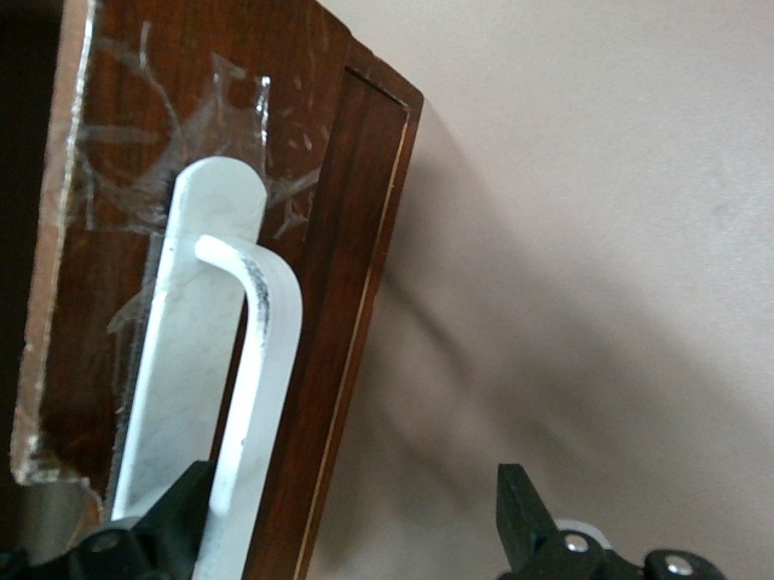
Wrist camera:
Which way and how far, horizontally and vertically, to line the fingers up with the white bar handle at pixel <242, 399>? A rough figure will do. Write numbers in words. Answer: Left three centimetres, up three centimetres
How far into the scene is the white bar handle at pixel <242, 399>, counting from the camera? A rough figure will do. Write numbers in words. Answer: Thirteen centimetres
